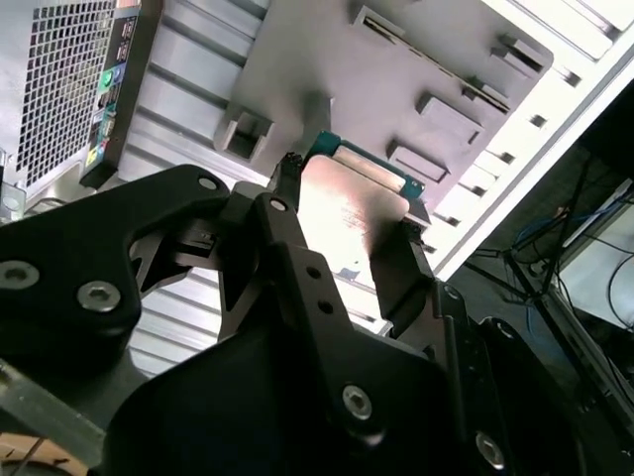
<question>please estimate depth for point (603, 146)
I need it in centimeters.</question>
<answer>Around 117.5 cm.</answer>
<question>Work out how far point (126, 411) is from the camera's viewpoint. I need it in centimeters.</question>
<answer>That's 5.5 cm.</answer>
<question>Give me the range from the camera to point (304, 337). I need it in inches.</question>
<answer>I'd say 2.8 in.</answer>
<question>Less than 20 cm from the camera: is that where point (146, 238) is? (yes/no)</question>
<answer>yes</answer>
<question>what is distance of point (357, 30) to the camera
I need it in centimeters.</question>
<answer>30.3 cm.</answer>
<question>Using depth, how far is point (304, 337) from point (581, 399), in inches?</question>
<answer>Roughly 93.5 in.</answer>
